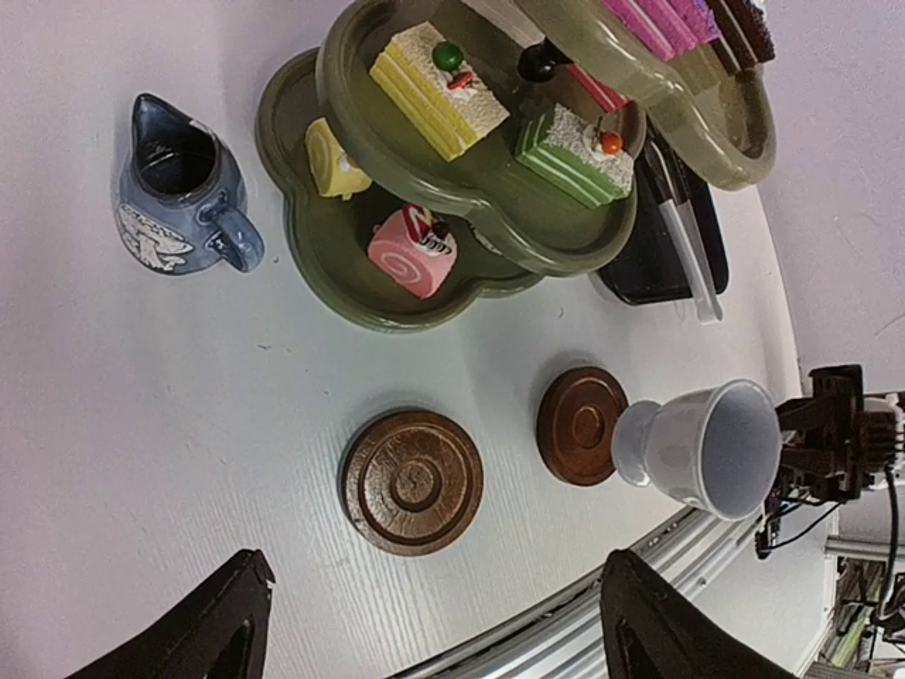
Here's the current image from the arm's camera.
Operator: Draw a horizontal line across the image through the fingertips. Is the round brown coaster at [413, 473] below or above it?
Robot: above
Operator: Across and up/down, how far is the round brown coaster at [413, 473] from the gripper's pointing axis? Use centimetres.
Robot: left 1.8 cm, down 15.1 cm
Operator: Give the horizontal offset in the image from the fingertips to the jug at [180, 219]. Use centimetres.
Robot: left 14.3 cm
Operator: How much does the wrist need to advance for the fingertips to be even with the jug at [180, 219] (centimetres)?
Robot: ~17.7 cm
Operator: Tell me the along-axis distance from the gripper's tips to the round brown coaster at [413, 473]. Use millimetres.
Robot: ~203 mm
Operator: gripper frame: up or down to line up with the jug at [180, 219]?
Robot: up
